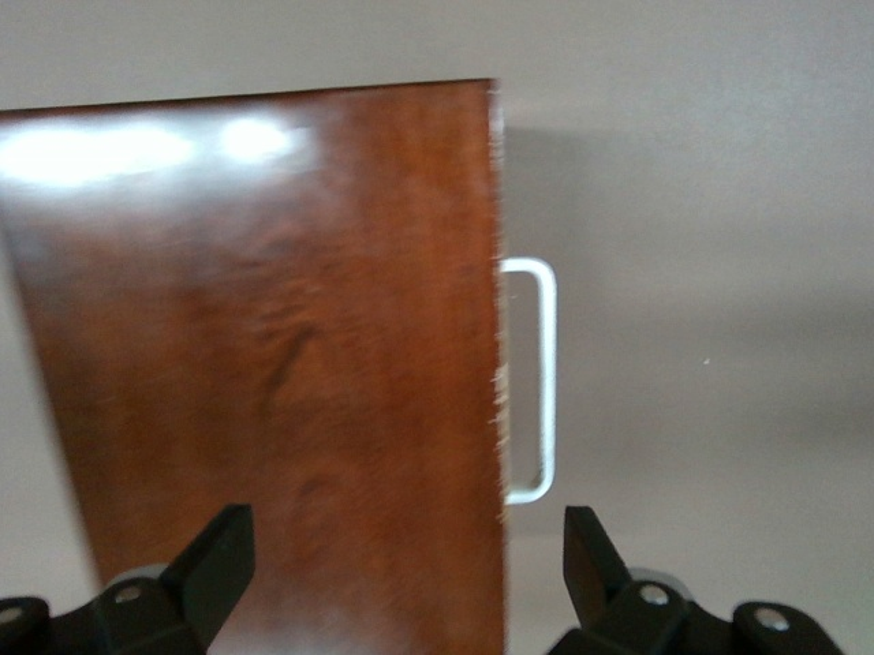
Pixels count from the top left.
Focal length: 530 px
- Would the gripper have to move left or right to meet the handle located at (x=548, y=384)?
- right
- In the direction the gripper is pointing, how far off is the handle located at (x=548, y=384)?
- 34.1 cm
